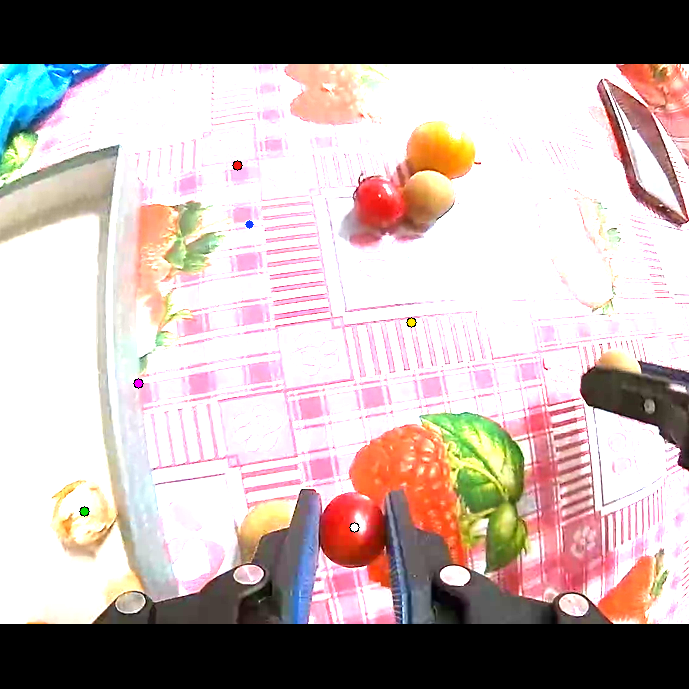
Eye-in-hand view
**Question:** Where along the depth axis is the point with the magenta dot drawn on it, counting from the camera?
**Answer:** Depth: 14.9 cm.

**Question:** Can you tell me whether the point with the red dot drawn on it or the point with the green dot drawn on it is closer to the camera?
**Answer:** Closer: the point with the green dot drawn on it

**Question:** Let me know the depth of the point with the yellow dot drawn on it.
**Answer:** Approximately 17.8 cm.

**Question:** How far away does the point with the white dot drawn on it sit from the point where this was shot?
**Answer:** 10.0 cm or so.

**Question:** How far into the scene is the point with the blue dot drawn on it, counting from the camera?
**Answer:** It's roughly 17.8 cm from the lens.

